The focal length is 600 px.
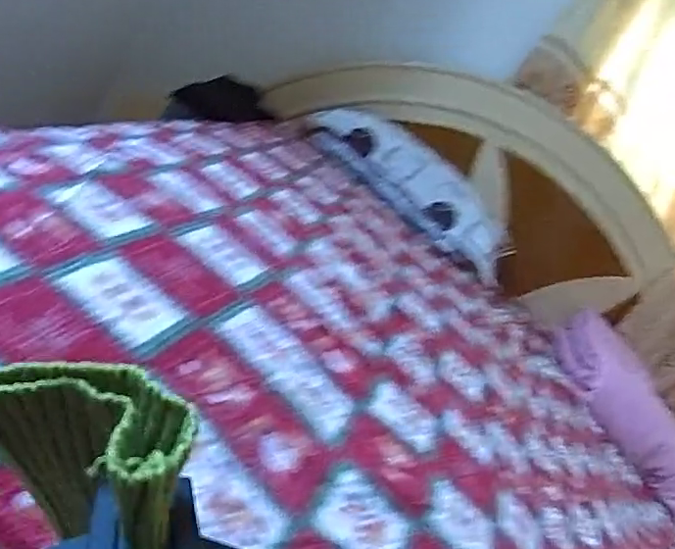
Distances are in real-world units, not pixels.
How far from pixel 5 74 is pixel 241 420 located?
4.375 feet

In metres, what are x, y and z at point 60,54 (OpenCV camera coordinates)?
(-0.714, -0.629, 1.445)

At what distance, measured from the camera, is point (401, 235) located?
4.271 ft

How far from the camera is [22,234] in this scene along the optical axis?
0.396m

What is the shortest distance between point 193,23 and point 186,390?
1.735 m

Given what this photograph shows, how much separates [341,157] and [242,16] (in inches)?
27.09

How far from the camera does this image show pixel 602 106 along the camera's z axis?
65.49 inches

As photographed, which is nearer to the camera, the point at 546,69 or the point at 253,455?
the point at 253,455

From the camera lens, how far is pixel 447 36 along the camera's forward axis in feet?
5.696

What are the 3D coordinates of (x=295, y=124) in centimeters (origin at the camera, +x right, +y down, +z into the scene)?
(-10.7, -43.7, 173.3)

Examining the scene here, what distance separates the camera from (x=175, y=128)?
90.4cm

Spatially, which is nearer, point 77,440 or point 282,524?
point 77,440

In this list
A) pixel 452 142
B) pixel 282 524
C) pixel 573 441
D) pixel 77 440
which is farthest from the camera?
pixel 452 142

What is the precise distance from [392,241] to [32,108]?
1069mm

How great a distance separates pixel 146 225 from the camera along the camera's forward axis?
54.2cm

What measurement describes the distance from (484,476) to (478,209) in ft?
3.186

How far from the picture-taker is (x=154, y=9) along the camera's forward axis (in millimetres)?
1696

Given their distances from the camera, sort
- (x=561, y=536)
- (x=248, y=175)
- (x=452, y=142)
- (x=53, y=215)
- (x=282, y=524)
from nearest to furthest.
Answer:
(x=282, y=524)
(x=53, y=215)
(x=561, y=536)
(x=248, y=175)
(x=452, y=142)

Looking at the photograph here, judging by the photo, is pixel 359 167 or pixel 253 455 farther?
pixel 359 167

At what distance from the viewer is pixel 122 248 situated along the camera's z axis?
0.480 m

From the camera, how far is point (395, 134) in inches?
60.15

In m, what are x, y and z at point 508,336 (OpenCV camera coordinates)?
(0.384, 0.124, 1.285)

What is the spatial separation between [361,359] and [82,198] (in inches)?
12.80
